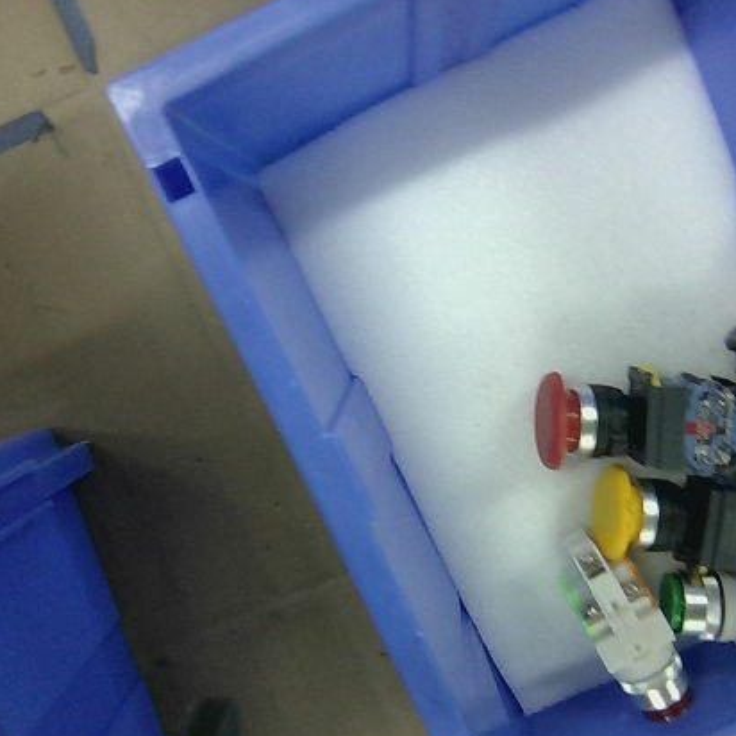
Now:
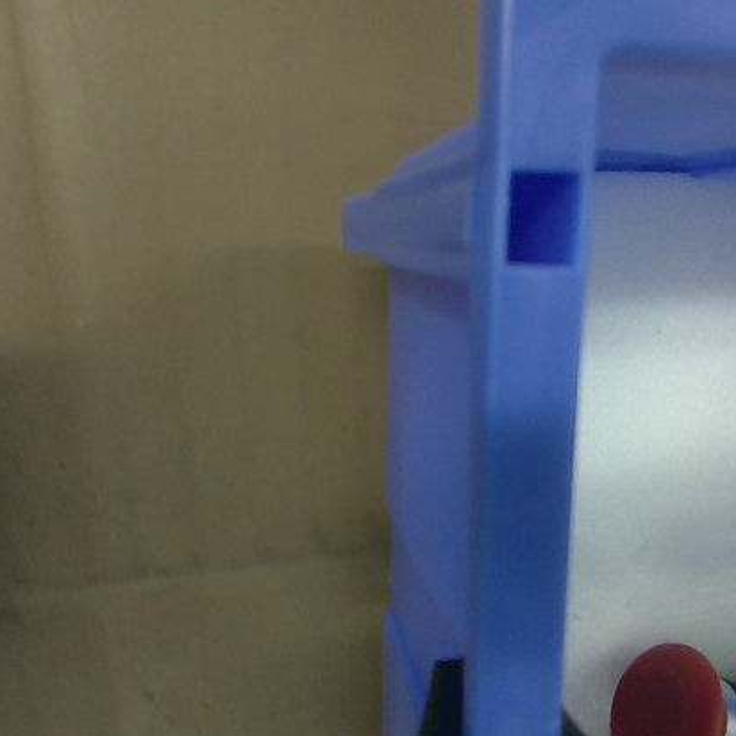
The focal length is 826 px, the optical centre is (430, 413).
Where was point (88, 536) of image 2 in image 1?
[303, 547]
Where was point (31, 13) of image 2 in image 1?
[161, 217]
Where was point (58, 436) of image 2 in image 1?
[263, 484]
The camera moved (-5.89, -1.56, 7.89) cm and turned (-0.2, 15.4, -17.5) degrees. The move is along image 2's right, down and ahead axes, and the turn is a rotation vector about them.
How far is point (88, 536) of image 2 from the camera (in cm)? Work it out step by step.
Match in image 1: (303, 547)
Lens distortion: small
Without the rotation = (303, 547) rotated by (0.2, -15.4, 17.5) degrees = (25, 472)
Parallax in y = 472 - 536 = -64 px
Pixels from centre = 472 - 413 = 59 px
Depth = (focal length · move down - pixels from centre · move ahead) / parallax = (826 · (-1.56) - 59 · 7.89) / (-64) = (-1288.56 - 465.51) / (-64) = -1754.07 / (-64) = 27.4 cm
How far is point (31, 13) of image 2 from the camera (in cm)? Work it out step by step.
Match in image 1: (161, 217)
Lens distortion: small
Without the rotation = (161, 217) rotated by (0.2, -15.4, 17.5) degrees = (-25, 72)
Parallax in y = 72 - 13 = 59 px
Pixels from centre = 72 - 413 = -341 px
Depth = (focal length · move down - pixels from centre · move ahead) / parallax = (826 · (-1.56) - (-341) · 7.89) / 59 = (-1288.56 - (-2690.49)) / 59 = 1401.93 / 59 = 23.8 cm
